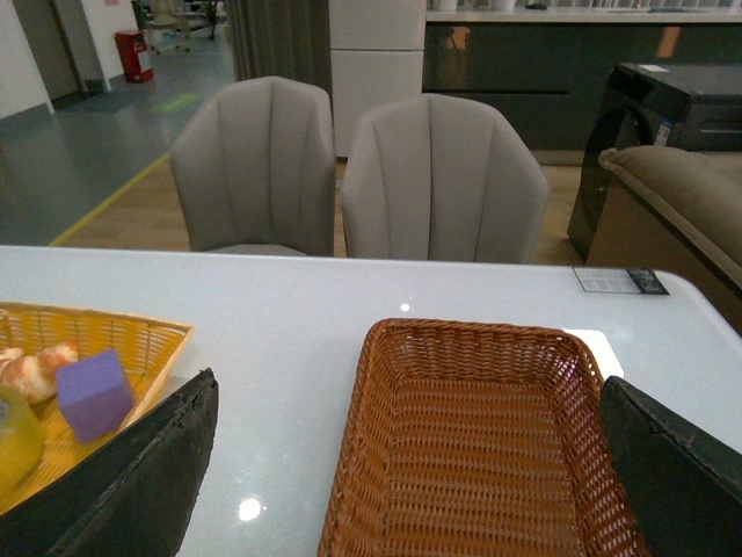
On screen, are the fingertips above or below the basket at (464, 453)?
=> Above
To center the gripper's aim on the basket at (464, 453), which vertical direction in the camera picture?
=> Down
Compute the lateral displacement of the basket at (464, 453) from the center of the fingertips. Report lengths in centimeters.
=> Right: 8.8 centimeters
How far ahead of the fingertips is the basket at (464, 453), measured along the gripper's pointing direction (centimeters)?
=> Roughly 25.2 centimeters
